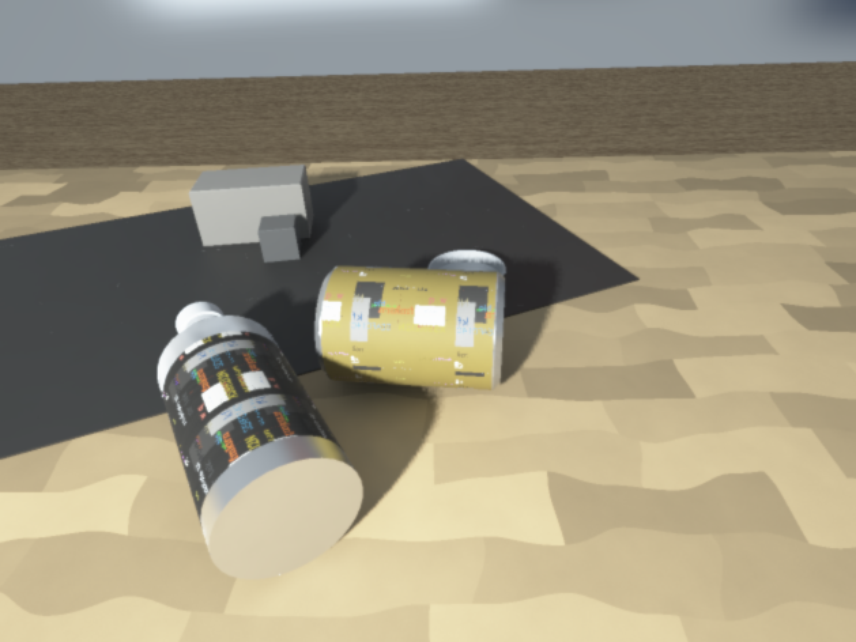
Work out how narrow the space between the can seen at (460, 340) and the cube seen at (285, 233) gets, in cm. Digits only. 13.6
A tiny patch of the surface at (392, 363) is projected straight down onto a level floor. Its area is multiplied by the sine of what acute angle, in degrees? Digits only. 2
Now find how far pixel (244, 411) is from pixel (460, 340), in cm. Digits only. 12.3
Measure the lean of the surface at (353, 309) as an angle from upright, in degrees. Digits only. 49
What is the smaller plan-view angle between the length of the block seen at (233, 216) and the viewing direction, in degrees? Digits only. 85
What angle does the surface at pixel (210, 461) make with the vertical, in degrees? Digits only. 49
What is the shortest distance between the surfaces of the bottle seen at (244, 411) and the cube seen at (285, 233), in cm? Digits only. 13.5
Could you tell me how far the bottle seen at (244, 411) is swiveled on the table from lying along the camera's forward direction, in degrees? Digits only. 29
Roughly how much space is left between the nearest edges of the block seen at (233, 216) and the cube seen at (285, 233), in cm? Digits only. 0.9
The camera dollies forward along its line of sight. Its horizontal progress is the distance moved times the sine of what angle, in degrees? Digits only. 55
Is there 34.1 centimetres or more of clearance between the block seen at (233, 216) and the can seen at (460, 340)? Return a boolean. False
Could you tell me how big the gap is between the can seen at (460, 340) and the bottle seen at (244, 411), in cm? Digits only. 1.8
